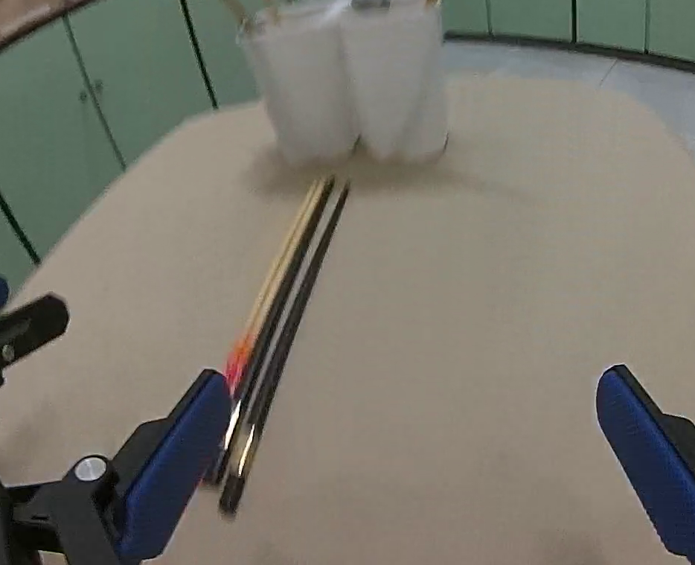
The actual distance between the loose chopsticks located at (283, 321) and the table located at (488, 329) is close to 11 cm.
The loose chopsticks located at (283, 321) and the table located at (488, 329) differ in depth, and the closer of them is the table.
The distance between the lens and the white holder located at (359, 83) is 30 cm.
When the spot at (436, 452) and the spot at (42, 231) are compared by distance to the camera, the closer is the spot at (436, 452).
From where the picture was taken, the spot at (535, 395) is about 18 cm away.
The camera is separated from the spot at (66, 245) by 38 cm.
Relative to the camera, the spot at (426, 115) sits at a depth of 31 cm.
